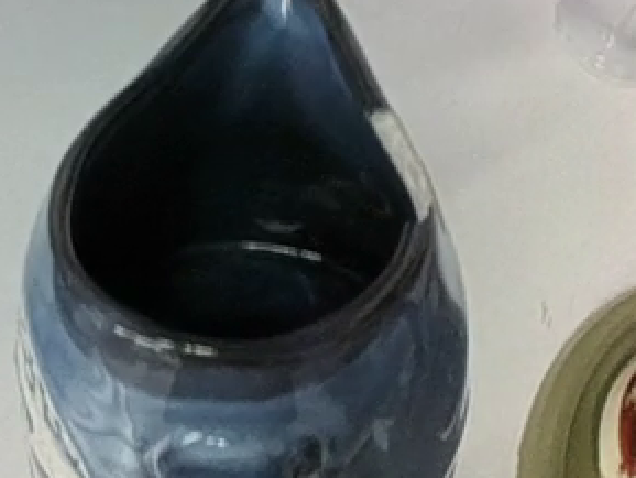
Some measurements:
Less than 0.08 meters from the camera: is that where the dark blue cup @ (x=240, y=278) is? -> nope
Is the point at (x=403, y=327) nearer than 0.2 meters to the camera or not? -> yep
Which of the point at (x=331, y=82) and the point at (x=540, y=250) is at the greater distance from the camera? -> the point at (x=540, y=250)
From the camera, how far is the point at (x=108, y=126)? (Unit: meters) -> 0.104 meters
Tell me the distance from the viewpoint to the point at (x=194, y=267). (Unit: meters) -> 0.149 meters
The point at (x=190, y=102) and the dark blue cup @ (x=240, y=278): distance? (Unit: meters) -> 0.046 meters
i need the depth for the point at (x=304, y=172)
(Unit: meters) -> 0.137 meters
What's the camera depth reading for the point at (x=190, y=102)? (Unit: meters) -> 0.120 meters
